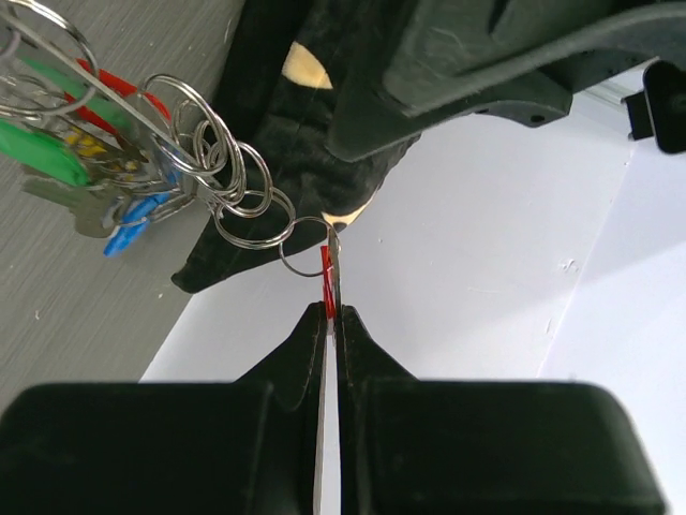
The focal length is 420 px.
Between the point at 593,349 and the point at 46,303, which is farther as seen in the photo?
the point at 593,349

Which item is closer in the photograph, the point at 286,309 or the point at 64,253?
the point at 64,253

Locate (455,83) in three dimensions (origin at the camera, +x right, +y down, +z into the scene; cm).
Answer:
(3.1, -4.7, 10.9)

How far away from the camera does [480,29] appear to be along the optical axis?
0.110 meters

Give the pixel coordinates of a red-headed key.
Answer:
(329,274)

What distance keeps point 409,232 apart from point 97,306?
50.1 centimetres

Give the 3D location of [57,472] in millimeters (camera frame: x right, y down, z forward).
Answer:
(-20, 15, 30)

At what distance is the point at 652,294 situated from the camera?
711 mm

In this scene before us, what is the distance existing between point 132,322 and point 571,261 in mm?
711

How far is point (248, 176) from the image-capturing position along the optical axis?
1.432 ft

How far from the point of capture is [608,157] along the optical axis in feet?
2.553

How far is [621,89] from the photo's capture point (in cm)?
75.9

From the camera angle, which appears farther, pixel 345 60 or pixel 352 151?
pixel 345 60

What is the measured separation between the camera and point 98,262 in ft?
1.426

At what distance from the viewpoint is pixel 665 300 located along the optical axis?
70.7cm

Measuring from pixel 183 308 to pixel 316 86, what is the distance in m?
0.437

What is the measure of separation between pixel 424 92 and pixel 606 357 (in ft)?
2.455

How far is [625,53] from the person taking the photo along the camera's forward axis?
15.9 cm
